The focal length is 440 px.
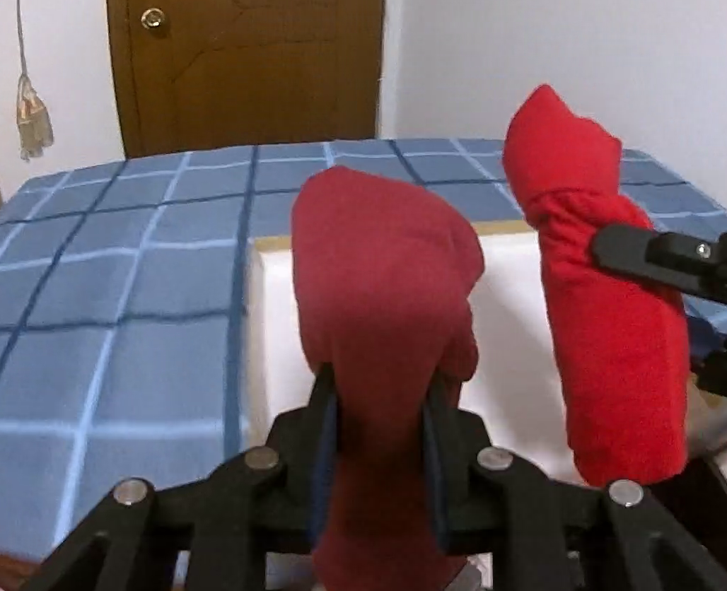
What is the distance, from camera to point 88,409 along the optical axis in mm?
244

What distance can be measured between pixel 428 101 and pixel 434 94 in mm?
46

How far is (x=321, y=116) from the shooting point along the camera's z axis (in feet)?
4.605

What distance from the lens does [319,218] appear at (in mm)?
134

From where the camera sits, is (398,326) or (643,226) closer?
(398,326)

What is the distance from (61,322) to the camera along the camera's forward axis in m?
0.303

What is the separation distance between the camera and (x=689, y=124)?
614 millimetres

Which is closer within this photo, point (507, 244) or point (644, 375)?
point (644, 375)

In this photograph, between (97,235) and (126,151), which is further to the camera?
(126,151)

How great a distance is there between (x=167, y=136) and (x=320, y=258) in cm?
128.3

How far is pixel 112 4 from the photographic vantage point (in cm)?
83.3

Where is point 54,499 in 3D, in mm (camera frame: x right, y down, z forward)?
(-186, 125, 189)

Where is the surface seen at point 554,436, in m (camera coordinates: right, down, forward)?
(0.120, 0.092, 0.247)

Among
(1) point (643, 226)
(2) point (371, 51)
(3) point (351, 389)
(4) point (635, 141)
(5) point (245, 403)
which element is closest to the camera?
(3) point (351, 389)

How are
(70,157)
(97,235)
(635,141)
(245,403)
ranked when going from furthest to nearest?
1. (70,157)
2. (635,141)
3. (97,235)
4. (245,403)

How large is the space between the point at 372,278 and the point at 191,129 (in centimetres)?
130.6

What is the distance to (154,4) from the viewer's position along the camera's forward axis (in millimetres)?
903

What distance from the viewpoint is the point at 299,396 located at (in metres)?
0.269

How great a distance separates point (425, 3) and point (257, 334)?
1.348 m

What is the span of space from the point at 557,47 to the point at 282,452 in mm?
1084

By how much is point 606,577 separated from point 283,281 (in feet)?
1.074

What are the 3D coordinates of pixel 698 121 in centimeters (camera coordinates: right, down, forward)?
(64.0, -32.2, 59.3)

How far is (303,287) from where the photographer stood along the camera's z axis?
4.88 inches
